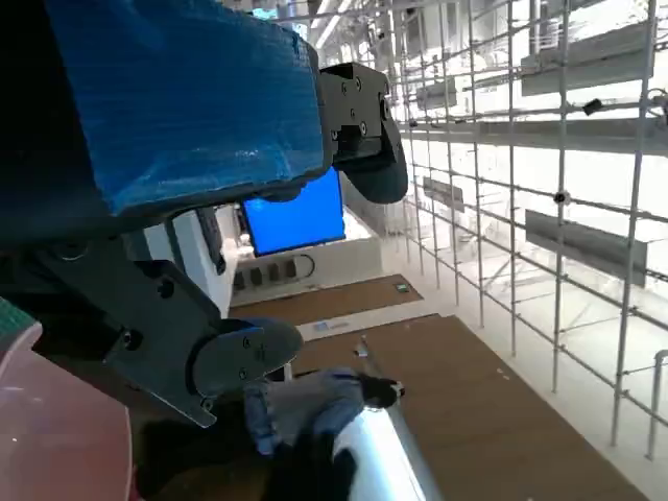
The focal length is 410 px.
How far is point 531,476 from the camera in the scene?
2.210 m

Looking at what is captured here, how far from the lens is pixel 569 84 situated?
2674mm

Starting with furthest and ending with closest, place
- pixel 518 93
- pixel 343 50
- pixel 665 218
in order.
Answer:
pixel 343 50, pixel 518 93, pixel 665 218

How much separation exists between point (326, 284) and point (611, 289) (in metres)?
2.583

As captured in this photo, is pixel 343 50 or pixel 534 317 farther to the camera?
pixel 343 50

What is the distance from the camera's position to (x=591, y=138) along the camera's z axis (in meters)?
2.657

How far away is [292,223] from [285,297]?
3062mm

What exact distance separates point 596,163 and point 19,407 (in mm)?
3250

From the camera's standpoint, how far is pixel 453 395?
2819 mm

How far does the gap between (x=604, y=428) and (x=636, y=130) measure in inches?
70.77

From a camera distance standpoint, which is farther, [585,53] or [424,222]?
[424,222]

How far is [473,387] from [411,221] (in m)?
2.564

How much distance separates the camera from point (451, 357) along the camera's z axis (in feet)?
10.474

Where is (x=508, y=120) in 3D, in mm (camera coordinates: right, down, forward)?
(1452, -1094, 3354)

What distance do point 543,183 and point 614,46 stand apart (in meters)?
1.140

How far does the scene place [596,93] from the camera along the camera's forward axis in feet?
8.359

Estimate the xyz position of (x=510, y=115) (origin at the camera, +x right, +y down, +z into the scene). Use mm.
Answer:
(1436, -1111, 3278)

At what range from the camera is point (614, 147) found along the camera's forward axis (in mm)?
2517

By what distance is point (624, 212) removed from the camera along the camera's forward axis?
102.38 inches

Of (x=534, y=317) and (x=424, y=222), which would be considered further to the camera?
(x=424, y=222)

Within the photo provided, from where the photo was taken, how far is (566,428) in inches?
98.28

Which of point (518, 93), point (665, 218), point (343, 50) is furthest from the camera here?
point (343, 50)

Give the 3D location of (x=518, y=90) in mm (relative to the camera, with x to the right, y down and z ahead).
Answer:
(1450, -1274, 3175)
